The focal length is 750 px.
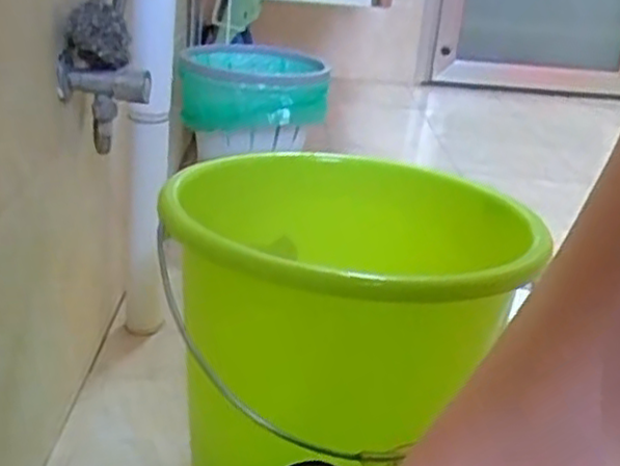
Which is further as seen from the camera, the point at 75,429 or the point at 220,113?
the point at 220,113

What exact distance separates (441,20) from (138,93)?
2022 mm

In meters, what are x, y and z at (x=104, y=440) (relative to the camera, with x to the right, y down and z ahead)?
(-0.216, 0.218, 0.784)

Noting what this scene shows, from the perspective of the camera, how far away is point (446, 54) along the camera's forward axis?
254.0cm

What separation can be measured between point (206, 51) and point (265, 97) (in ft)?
0.818

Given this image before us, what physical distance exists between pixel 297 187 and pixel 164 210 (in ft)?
0.657

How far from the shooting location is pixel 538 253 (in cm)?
57.5

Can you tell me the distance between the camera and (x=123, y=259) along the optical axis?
96.0 centimetres

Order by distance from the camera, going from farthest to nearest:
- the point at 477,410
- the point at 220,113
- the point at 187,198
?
the point at 220,113, the point at 187,198, the point at 477,410

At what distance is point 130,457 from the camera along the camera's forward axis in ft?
2.535

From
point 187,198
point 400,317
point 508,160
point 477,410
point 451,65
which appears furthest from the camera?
point 451,65

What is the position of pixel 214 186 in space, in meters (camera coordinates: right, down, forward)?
(-0.087, -0.042, 0.686)

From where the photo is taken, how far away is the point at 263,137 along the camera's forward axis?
1242mm

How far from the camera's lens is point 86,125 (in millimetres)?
752

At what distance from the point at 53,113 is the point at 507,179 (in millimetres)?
1350

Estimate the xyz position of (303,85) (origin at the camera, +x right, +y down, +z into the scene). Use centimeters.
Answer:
(-1.1, -24.6, 126.4)

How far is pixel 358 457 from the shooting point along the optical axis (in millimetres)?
555

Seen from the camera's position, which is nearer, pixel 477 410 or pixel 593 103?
pixel 477 410

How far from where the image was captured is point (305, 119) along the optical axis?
1.275 m

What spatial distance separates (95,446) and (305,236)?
0.307 metres

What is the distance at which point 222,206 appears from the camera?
27.54 inches

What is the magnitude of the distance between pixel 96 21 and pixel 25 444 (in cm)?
40.4

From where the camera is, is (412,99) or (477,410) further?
(412,99)
